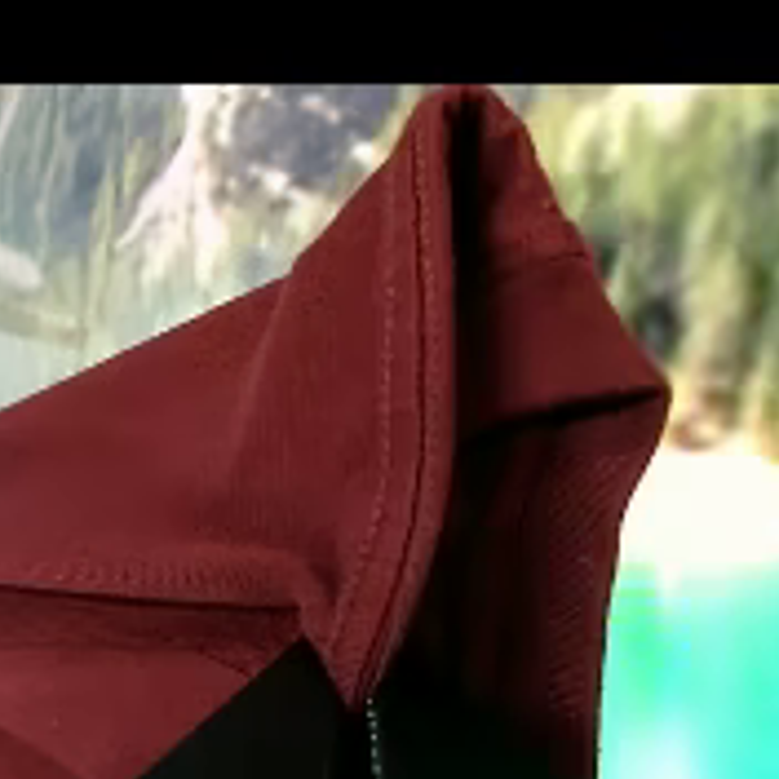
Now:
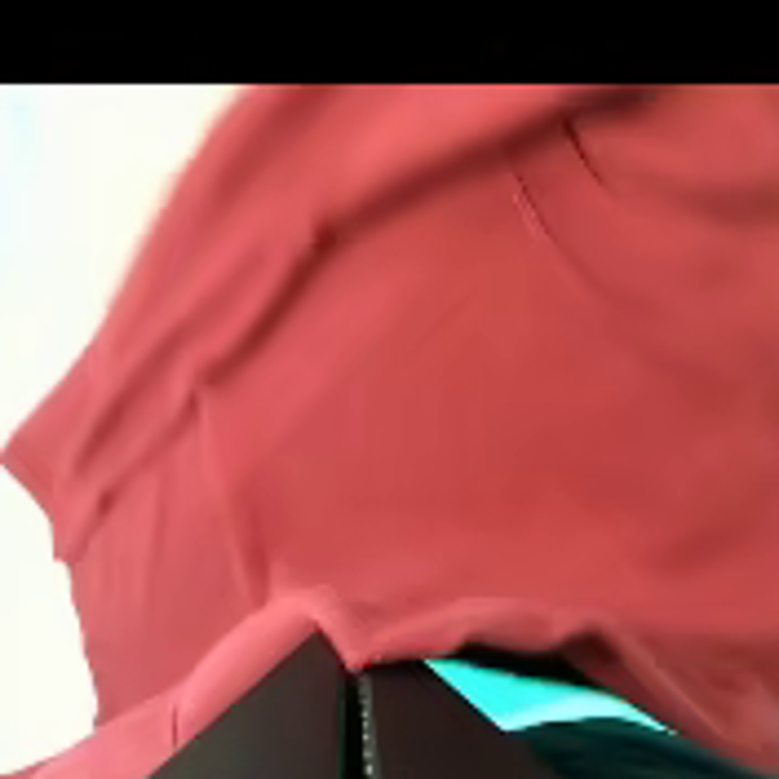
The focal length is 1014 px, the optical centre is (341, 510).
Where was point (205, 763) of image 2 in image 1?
on the gripper
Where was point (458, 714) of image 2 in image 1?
on the gripper
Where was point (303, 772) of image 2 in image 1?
on the gripper
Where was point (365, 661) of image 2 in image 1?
on the gripper
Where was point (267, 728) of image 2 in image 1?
on the gripper
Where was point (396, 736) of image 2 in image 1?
on the gripper
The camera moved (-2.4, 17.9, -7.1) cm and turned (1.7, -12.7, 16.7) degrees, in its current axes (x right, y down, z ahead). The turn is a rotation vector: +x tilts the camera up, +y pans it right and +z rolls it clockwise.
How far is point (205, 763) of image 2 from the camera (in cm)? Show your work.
Match in image 1: it moves with the camera, so can't triangulate
Depth by eye ≈ 13.4 cm
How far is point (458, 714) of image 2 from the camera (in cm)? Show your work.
Match in image 1: it moves with the camera, so can't triangulate
Depth by eye ≈ 15.1 cm
